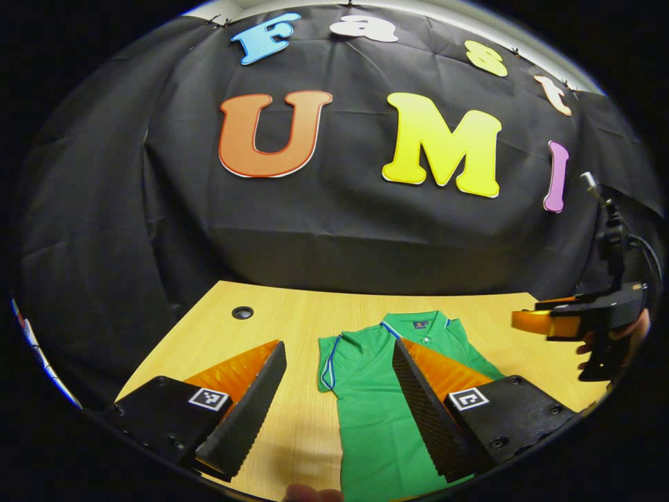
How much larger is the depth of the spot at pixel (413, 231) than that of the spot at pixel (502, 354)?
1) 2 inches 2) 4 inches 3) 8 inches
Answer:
3)
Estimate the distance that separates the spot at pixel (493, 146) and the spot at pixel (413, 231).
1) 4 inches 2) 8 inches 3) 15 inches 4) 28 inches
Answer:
3)
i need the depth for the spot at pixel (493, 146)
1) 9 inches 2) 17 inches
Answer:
2)
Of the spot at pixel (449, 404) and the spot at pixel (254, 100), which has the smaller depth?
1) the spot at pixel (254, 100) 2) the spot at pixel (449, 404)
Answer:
2)
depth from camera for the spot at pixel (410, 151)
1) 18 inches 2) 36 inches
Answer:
1)
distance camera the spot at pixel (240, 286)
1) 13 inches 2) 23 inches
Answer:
2)
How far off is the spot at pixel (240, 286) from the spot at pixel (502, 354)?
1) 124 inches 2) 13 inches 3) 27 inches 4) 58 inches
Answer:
3)
